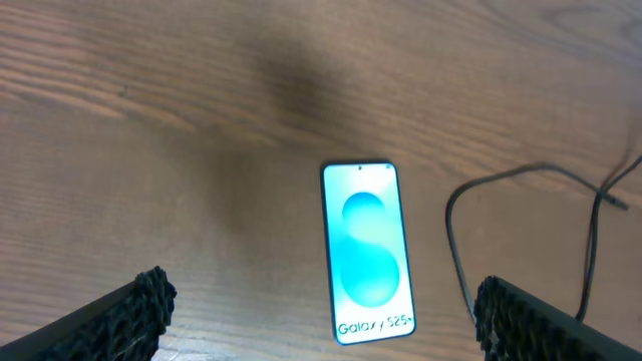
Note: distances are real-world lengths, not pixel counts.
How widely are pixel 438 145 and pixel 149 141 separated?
27.7 centimetres

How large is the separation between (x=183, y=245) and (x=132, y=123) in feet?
0.367

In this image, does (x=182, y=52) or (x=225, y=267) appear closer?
(x=225, y=267)

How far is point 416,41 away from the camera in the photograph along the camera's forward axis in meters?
0.364

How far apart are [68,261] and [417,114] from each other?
1.100ft

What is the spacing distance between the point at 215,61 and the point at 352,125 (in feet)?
0.471

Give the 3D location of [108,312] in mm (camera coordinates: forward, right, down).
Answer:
(71, -47, 29)

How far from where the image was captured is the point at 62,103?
0.869 feet

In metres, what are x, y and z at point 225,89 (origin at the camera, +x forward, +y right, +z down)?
(0.300, -0.090, -0.085)

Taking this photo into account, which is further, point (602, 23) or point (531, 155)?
point (602, 23)

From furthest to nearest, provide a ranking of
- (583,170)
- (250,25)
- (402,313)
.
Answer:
1. (583,170)
2. (250,25)
3. (402,313)

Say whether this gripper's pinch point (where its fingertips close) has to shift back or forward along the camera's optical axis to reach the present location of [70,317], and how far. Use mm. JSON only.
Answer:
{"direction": "back", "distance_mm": 27}

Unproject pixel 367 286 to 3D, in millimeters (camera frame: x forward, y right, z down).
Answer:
(284, 39, 91)

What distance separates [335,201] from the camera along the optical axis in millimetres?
294

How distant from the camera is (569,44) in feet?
1.392

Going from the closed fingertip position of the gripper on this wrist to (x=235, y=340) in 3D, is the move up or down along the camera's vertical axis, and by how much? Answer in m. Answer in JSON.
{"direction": "down", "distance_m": 0.093}

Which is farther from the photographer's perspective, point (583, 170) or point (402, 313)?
point (583, 170)

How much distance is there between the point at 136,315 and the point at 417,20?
395 mm

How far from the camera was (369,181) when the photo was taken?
1.000ft

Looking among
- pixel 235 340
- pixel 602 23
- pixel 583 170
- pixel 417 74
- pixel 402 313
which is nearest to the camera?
pixel 235 340

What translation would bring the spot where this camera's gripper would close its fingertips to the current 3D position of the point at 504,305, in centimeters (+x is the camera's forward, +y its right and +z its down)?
(-1.4, 4.6, -0.3)

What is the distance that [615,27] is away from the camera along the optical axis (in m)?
0.454

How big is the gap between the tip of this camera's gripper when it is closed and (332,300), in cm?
19.4

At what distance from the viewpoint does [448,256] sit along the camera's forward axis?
1.041ft

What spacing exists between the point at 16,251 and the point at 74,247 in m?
0.037

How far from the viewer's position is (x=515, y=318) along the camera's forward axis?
7.6 centimetres

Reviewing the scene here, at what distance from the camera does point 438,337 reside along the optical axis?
0.298 meters
